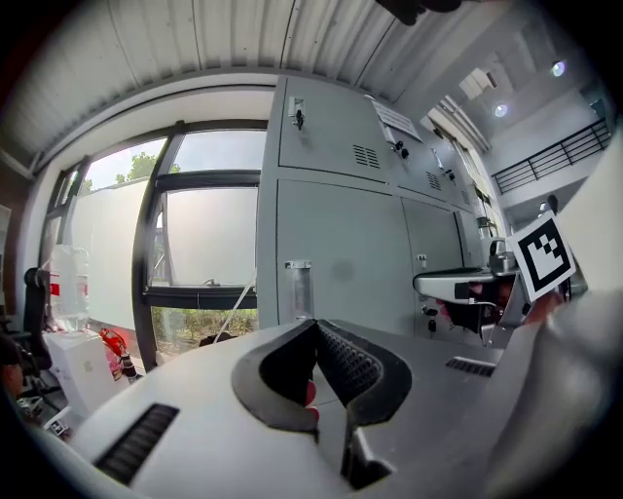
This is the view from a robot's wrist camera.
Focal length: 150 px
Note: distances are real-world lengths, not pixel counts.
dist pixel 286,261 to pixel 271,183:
13.8 centimetres.
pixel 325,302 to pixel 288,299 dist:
6.0 centimetres.
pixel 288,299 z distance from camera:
21.5 centimetres.
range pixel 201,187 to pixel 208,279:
68.7 centimetres.
